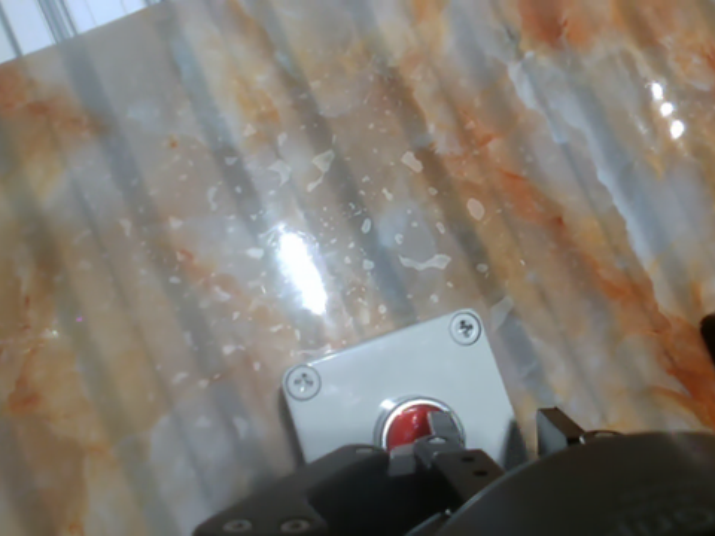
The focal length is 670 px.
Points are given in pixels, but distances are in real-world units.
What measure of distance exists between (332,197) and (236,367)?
9.2cm

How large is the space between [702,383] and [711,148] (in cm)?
12.4

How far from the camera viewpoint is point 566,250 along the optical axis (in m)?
0.335

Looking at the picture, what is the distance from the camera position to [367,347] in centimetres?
23.1

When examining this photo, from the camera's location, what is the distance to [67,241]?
1.014 feet

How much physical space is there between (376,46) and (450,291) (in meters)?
0.128

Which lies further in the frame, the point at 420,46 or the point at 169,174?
the point at 420,46

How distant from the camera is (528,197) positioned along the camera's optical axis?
0.337 meters

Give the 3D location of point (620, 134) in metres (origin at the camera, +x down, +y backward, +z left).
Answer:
(-0.070, -0.348, -0.137)

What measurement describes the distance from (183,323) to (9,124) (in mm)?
121

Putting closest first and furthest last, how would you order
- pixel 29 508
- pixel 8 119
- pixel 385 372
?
pixel 385 372 < pixel 29 508 < pixel 8 119

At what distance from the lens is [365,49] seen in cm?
33.9

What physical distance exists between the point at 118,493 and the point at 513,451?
0.172 metres

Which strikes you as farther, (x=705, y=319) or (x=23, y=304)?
(x=705, y=319)

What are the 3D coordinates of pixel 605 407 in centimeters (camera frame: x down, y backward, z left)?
(6.8, -32.5, -12.1)

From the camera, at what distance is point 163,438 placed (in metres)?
0.300

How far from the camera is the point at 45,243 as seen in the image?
1.010 feet

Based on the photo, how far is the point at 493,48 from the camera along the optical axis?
0.347 metres

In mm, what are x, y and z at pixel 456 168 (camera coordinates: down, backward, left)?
(-49, -335, -49)

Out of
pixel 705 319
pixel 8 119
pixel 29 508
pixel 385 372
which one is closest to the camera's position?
pixel 385 372

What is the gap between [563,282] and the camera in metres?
0.332

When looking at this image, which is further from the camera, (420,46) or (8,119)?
(420,46)

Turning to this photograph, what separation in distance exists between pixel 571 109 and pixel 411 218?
104mm
